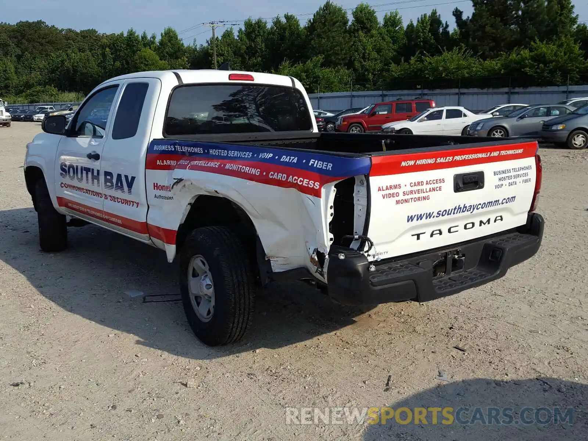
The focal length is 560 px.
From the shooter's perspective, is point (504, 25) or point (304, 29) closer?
point (504, 25)

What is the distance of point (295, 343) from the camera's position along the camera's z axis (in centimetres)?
430

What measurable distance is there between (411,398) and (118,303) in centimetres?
284

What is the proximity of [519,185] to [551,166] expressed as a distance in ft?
35.6

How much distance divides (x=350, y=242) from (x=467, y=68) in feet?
150

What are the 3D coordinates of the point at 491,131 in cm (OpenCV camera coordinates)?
(699, -317, 1994)

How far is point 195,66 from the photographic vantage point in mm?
78375

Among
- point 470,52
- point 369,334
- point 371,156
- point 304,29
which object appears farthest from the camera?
point 304,29

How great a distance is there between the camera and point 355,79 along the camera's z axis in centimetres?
6047

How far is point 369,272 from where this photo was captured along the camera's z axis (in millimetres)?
3270

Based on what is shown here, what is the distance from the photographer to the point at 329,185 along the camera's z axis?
10.5 feet

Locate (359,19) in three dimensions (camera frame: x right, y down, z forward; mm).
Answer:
(8310, -25346, 70875)

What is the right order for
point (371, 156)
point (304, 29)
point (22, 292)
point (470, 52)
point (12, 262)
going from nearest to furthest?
point (371, 156)
point (22, 292)
point (12, 262)
point (470, 52)
point (304, 29)

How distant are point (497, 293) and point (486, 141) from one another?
1627mm

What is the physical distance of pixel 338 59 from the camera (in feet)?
219

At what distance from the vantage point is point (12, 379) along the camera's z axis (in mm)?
3754

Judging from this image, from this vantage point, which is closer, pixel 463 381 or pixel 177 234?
pixel 463 381

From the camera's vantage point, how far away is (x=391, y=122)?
80.9ft

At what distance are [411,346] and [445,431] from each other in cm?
109

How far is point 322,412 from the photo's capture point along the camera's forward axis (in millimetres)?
3344

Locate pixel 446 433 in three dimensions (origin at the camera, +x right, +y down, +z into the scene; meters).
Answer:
(0.85, 1.19, 3.13)

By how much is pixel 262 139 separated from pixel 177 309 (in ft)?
5.83
